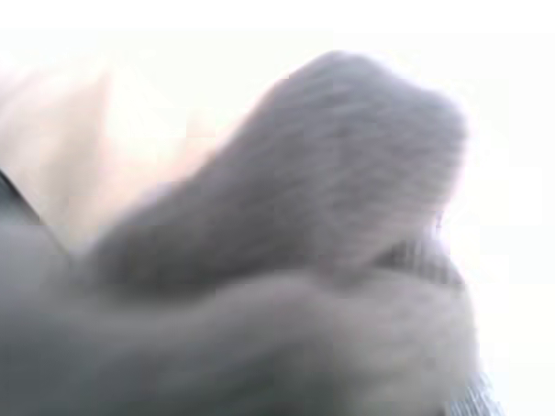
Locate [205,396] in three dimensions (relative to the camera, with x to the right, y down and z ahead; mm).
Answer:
(-17, 45, 85)

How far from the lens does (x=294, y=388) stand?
76mm

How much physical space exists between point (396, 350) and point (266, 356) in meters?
0.029

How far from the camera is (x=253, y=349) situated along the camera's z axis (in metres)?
0.080

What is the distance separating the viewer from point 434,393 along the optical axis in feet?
0.257

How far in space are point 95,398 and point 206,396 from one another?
30 mm

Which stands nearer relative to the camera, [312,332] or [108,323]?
[312,332]

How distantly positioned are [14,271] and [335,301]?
72 mm

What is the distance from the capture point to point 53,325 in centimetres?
9.4

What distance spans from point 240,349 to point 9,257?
5.7 cm

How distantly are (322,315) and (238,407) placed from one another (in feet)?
0.089

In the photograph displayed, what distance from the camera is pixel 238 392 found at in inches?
3.08

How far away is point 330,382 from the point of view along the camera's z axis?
7.6cm

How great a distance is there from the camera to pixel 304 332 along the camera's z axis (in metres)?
0.077

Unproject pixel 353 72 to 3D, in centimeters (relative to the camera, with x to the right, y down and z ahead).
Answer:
(2.1, -3.7, 9.7)

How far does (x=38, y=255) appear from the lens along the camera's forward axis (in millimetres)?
88

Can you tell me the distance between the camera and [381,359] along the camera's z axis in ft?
0.255

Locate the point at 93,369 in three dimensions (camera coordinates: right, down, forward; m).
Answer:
(-0.049, 0.043, 0.095)

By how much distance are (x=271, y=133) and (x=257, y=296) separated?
0.044 meters
